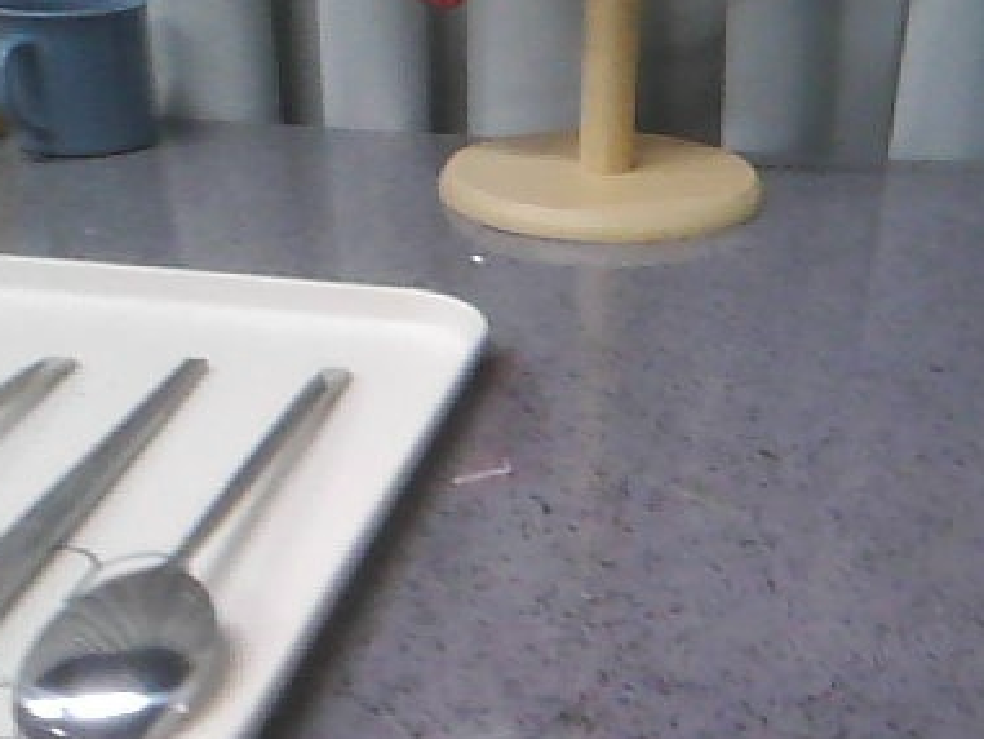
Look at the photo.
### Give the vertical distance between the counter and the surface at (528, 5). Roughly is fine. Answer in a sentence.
Relative to the counter, the height of the surface at (528, 5) is 3in.

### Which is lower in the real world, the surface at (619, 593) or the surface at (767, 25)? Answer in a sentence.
The one that's lower is the surface at (619, 593).

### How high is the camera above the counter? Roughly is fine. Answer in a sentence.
The camera is 6in above the counter.

